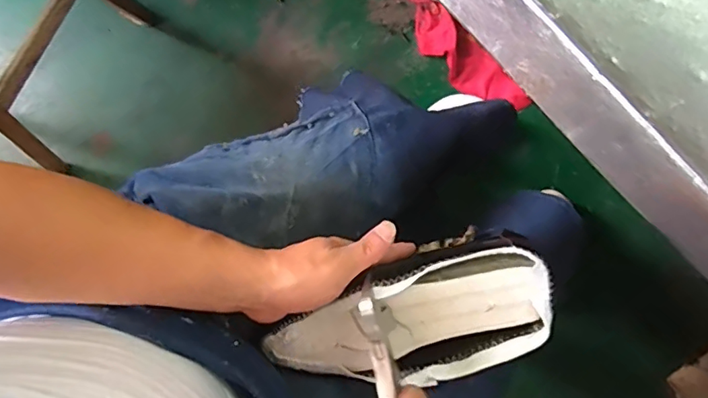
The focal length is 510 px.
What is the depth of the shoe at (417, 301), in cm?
45.8
